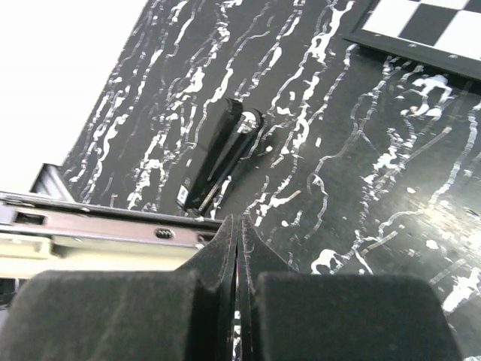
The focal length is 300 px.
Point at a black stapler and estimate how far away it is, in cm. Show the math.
Position in the image: (229, 131)
Edge pixels: (189, 209), (241, 104)
Size in the image = √((241 - 189)² + (209 - 104)²) = 117 px
Actual size ≈ 14.4 cm
Distance from the camera = focal length × actual size / size in the image = 300 × 14.4 / 117 = 36.9 cm
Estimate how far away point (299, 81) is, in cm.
34.7
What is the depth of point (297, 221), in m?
0.315
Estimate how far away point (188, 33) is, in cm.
47.3
